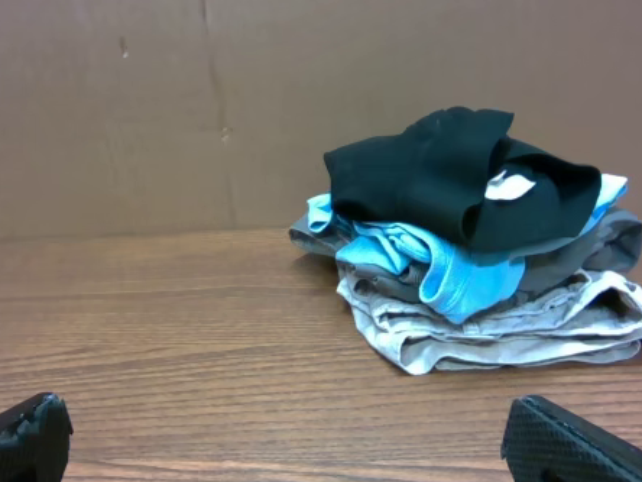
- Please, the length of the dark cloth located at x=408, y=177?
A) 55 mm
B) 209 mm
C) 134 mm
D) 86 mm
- B
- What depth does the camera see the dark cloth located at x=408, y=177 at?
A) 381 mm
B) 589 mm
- A
